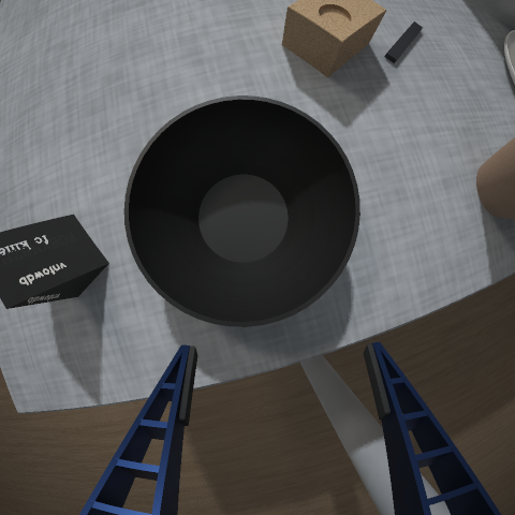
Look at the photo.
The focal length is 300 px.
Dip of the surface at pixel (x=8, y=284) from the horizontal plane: 65 degrees
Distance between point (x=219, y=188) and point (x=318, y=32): 127 mm
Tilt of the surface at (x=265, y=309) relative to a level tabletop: 68 degrees
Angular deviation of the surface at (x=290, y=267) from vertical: 39 degrees
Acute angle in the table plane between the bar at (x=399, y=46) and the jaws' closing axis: 53 degrees
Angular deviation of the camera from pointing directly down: 2 degrees
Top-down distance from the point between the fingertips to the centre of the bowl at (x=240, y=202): 67 mm
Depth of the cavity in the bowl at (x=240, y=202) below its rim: 46 mm
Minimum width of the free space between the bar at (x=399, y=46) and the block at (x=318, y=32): 17 mm
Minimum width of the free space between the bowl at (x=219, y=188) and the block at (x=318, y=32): 67 mm
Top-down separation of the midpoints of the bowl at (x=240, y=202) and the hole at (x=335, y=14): 151 mm
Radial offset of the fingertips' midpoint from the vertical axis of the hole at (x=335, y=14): 208 mm
